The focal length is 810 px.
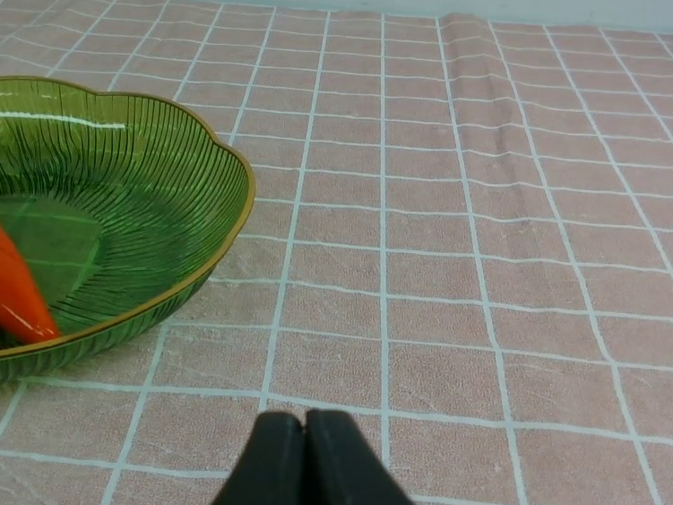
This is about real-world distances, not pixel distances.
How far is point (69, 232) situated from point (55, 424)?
0.135 m

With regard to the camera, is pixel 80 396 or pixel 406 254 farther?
pixel 406 254

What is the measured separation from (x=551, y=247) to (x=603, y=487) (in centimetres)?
15.8

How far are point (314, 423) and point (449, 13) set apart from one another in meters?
0.674

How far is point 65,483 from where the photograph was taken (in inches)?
11.23

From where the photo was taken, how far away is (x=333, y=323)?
0.371 meters

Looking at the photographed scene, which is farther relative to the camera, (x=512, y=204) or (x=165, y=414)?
(x=512, y=204)

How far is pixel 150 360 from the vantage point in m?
0.342

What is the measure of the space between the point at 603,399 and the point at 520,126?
0.257 m

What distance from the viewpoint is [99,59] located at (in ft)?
1.991

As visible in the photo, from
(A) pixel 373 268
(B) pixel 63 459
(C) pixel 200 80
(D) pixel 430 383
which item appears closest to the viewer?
(B) pixel 63 459

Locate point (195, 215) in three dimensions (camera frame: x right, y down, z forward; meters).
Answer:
(-0.071, -0.019, 0.407)

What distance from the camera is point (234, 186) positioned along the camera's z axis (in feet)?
1.285

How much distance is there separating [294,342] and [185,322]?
51 mm

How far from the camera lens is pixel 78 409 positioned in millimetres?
315

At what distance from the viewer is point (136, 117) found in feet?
1.460

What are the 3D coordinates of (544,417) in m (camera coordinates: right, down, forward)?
(0.083, 0.066, 0.333)

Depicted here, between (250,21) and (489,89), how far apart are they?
219mm

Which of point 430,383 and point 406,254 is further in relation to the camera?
point 406,254

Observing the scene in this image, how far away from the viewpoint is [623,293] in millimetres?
407

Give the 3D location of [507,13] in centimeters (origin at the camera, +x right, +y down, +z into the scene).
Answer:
(14.9, -20.9, 73.2)

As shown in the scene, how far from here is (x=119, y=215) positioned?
428mm

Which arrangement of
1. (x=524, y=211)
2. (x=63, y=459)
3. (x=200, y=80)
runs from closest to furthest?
(x=63, y=459) → (x=524, y=211) → (x=200, y=80)
